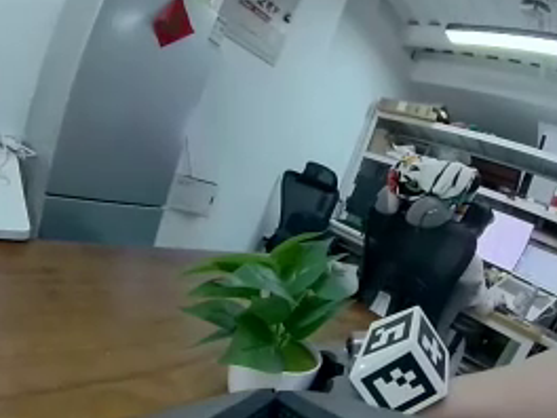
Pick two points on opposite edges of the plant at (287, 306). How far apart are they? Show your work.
Actual size ≈ 14.0 cm
Edges: (214, 325), (349, 291)
Size in pixels = √((349 − 214)² + (325 − 291)²) = 139 px
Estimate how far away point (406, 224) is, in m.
1.250
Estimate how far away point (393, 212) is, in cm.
118.0
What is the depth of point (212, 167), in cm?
184.4
